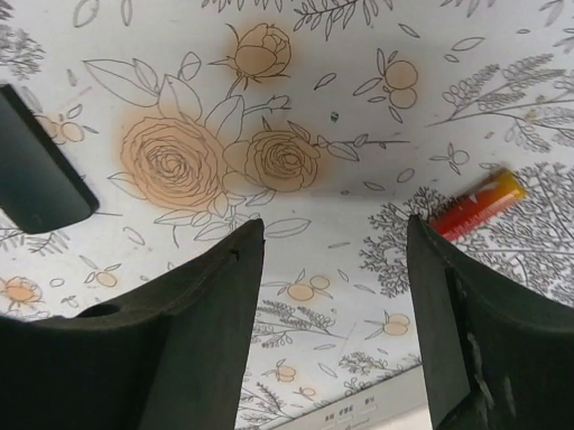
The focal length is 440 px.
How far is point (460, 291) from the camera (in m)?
0.09
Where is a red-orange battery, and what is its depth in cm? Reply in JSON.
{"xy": [479, 204], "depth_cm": 15.8}
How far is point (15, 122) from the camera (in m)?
0.15
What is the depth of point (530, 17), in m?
0.13
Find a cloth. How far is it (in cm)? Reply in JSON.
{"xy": [333, 230], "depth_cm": 17.4}
